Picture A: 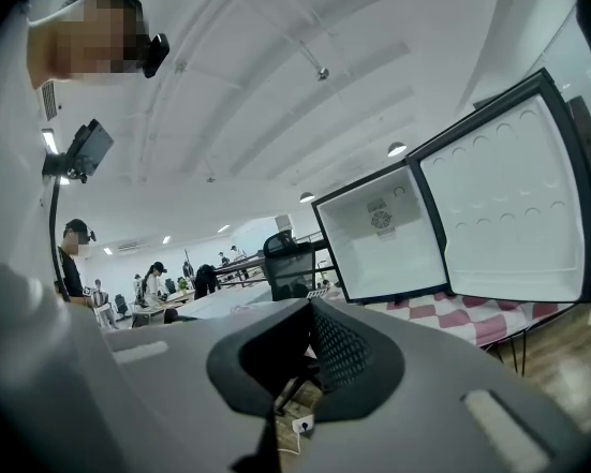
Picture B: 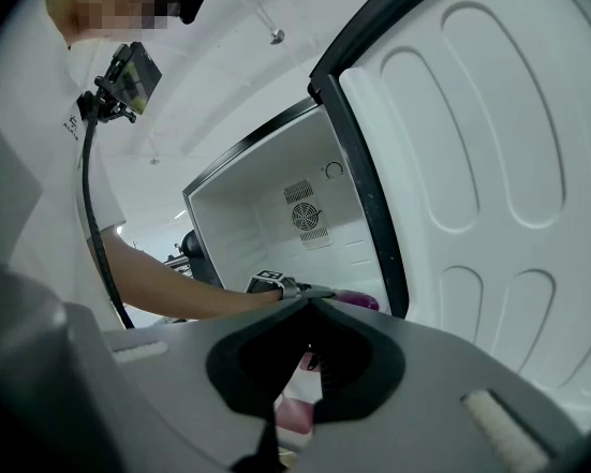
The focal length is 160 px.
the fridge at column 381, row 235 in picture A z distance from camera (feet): 2.3
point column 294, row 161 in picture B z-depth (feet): 1.1
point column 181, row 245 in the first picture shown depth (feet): 15.9
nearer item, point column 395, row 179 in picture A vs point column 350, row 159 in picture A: point column 395, row 179 in picture A
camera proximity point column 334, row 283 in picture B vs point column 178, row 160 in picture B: point column 334, row 283 in picture B
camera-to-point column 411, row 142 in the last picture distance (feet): 0.3
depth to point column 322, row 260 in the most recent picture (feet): 1.6
